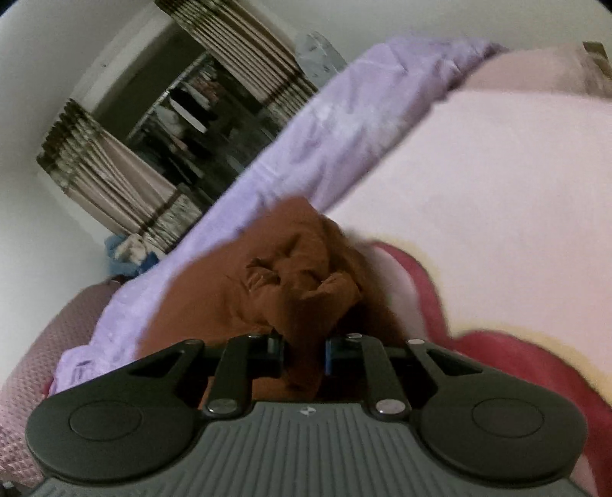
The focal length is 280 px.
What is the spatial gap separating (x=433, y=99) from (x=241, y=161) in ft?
10.96

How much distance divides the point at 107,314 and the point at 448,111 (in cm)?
181.6

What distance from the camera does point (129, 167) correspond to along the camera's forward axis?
2104 mm

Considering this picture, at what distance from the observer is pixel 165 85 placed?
2368mm

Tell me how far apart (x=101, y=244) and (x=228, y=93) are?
7.170 feet

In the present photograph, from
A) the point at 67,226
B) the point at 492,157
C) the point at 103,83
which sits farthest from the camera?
the point at 67,226

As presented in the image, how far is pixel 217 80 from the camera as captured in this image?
8.339 ft

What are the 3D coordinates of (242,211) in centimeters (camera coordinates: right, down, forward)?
(-11.2, -7.0, 47.5)

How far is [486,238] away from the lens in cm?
17.2

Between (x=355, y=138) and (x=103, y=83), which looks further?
(x=103, y=83)

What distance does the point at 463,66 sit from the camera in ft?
1.21

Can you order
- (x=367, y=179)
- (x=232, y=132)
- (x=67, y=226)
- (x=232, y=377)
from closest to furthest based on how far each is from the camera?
(x=232, y=377), (x=367, y=179), (x=67, y=226), (x=232, y=132)

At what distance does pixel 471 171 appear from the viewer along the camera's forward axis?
227 millimetres

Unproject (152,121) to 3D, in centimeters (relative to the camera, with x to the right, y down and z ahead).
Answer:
(-170.5, -144.3, 253.2)

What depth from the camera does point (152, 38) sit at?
1783mm

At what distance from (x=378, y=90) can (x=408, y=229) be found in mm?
413

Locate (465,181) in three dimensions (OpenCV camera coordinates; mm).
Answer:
(143, -65, 224)

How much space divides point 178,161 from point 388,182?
3.25 metres

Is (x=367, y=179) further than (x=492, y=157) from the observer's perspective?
Yes

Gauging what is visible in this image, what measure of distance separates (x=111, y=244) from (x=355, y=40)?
2806 mm

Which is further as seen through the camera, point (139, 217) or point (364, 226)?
point (139, 217)

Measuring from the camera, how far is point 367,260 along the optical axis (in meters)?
0.26

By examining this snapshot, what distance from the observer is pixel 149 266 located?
2.16 metres
